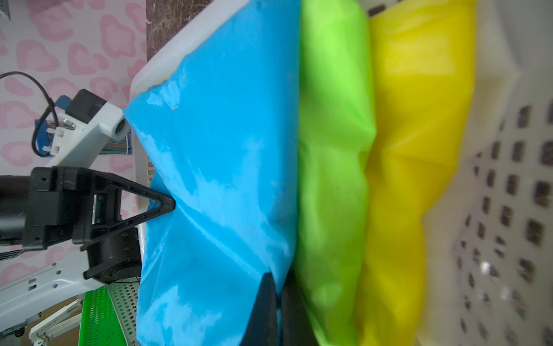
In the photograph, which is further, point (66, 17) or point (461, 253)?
point (66, 17)

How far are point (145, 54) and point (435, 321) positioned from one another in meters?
0.749

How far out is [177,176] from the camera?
0.522 ft

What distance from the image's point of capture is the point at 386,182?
0.257ft

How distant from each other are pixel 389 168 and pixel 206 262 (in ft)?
0.447

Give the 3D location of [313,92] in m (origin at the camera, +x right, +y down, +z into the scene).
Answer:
(0.015, -0.028, 0.072)

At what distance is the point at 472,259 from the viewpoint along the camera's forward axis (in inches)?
3.23

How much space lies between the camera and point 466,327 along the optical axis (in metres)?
0.081

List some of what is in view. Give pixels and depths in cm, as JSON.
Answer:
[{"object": "yellow raincoat", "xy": [418, 150], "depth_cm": 7.0}, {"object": "green raincoat", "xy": [332, 150], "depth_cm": 7.4}, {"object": "blue raincoat", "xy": [224, 180], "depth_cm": 10.6}]

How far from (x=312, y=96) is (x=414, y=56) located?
0.034 m

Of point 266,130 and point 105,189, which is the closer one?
point 266,130

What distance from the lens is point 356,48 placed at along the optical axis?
0.064 meters

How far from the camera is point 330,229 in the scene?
0.080m

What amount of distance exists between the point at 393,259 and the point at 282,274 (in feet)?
0.157

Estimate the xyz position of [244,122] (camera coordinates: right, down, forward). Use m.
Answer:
(-0.013, -0.021, 0.085)

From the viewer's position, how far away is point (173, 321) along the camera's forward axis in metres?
0.147

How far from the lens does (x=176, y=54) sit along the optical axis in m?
0.128

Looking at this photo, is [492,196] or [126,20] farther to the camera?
[126,20]
